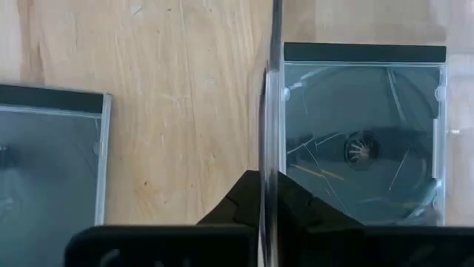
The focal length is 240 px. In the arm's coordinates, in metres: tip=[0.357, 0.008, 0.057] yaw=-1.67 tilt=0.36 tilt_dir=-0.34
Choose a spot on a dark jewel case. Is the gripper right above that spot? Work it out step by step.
Dark jewel case: pixel (48, 156)
Spot straight below the gripper: (245, 157)
Error right in the image ≈ -0.126 m
Error up in the image ≈ 0.004 m
Image right, in the arm's axes = (cos(yaw), sin(yaw)) = (cos(-1.67), sin(-1.67)) = (-0.099, -0.995)
Image up, in the arm's axes = (-sin(yaw), cos(yaw)) = (0.995, -0.099)
Move = error right × image right + error up × image up = -0.126 × (-0.099, -0.995) + 0.004 × (0.995, -0.099) = (0.016, 0.125) m
Goal = tip + move = (0.357, 0.008) + (0.016, 0.125) = (0.373, 0.133) m
Distance to move = √(0.016² + 0.125²) = 0.126 m
Lined up (within 0.02 m)? 0.126 ≥ 0.02, so no
